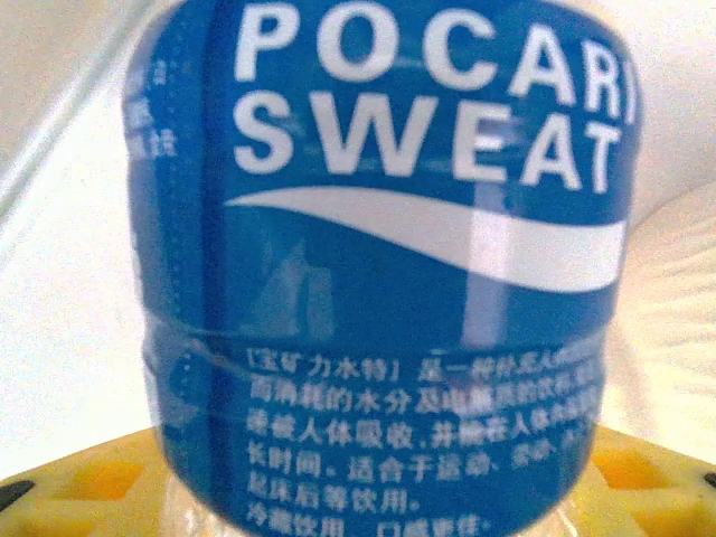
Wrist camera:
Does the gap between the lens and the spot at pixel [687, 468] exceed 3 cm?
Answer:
Yes
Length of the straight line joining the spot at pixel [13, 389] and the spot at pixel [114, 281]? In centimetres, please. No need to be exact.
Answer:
Straight line: 7 cm.
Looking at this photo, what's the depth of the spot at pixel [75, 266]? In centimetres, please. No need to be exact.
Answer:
About 23 cm.
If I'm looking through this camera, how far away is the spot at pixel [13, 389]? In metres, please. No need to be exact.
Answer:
Roughly 0.22 m.
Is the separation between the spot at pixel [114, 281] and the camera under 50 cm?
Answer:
Yes
